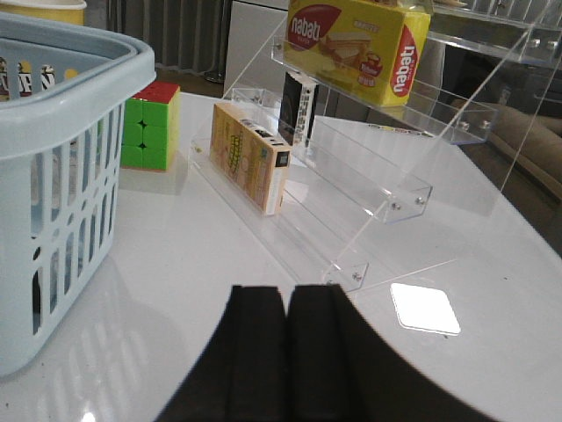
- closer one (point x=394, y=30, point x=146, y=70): Point x=146, y=70
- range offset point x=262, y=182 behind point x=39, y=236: 24.6 cm
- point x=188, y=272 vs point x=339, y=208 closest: Point x=188, y=272
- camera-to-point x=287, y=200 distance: 54.0 cm
